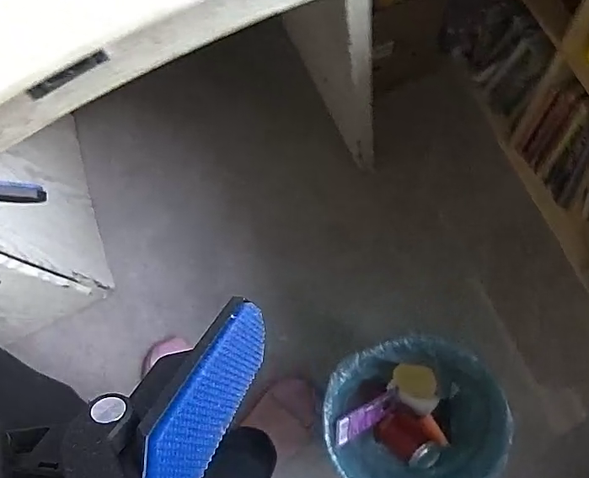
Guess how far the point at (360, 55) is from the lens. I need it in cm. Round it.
It's 59 centimeters away.

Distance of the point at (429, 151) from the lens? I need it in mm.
That's 989 millimeters.

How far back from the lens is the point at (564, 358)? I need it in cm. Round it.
Approximately 87 centimeters.

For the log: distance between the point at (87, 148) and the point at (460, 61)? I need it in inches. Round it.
Close to 33 inches.

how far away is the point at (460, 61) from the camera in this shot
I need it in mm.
The depth is 975 millimeters.

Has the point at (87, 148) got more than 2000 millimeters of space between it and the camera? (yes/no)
No.

